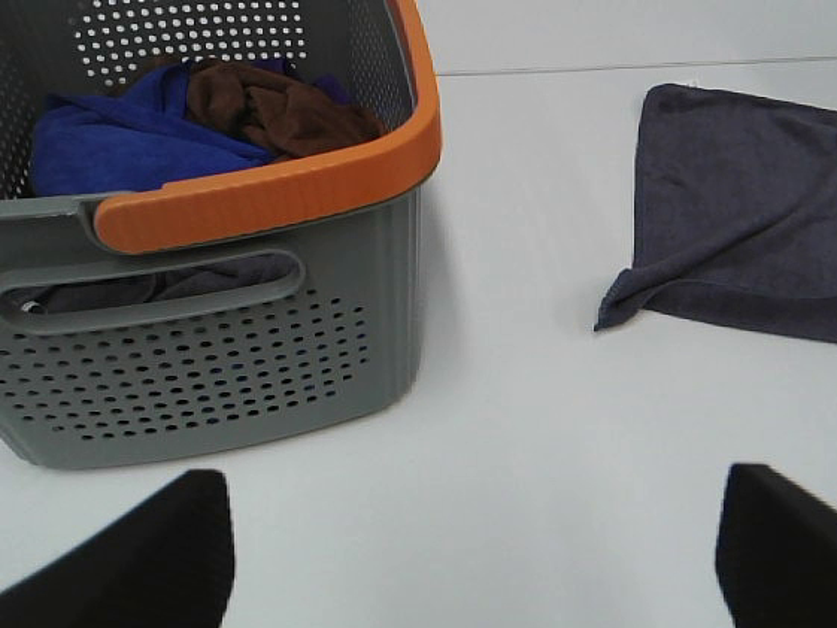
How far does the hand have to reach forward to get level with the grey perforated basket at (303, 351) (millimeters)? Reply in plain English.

The approach-axis offset between the TCP and the grey perforated basket at (303, 351) is 236 millimetres.

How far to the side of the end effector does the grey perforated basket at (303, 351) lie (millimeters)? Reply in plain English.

In the left-right direction, the grey perforated basket at (303, 351) is displaced from the claw by 82 millimetres to the left.

